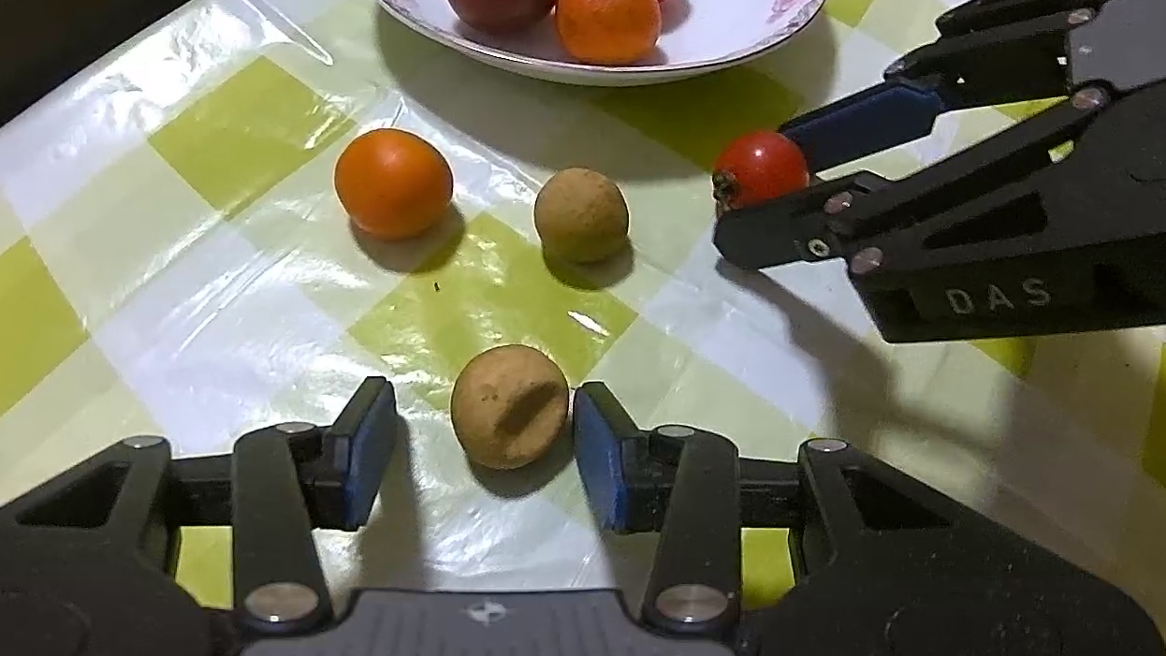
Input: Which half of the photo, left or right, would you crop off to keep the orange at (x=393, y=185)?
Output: Right
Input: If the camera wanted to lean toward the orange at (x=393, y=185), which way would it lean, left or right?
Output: Left
